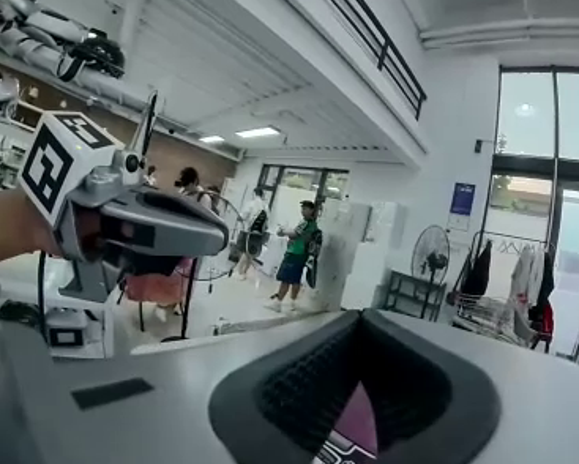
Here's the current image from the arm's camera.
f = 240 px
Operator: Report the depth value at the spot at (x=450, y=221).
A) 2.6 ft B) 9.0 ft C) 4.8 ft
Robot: B
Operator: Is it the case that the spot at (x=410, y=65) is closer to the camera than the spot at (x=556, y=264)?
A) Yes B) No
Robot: B
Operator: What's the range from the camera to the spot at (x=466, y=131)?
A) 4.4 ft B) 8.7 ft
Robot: B
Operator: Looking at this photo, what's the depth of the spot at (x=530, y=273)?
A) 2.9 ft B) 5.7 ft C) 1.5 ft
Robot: B
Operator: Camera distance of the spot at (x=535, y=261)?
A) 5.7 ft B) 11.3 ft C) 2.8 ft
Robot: A
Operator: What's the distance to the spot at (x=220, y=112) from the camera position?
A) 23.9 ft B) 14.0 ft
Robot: B
